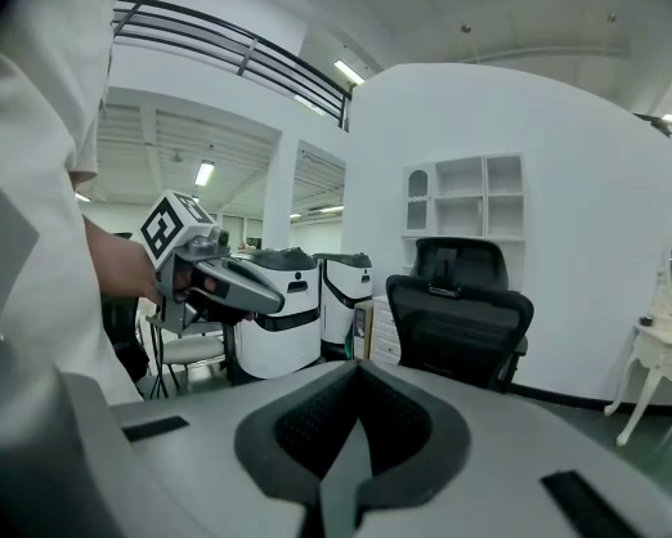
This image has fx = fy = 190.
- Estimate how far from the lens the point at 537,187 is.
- 86.6 cm
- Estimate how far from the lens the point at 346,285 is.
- 158.8 cm
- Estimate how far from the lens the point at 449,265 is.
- 48.3 cm
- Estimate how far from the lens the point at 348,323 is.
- 158.7 cm
